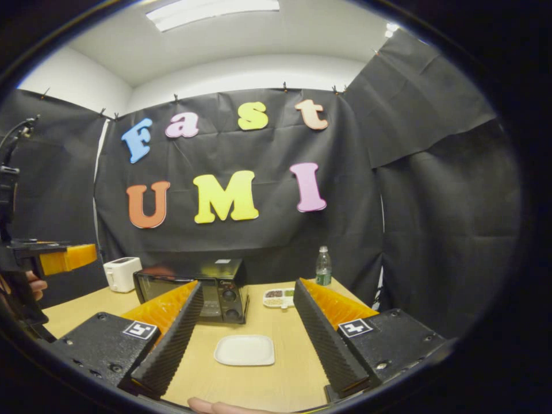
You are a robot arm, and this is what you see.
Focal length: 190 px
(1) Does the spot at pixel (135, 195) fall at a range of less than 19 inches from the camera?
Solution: no
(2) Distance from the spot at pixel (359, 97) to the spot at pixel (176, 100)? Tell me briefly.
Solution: Straight line: 51.1 inches.
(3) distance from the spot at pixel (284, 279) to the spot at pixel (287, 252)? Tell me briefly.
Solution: Approximately 6.7 inches.
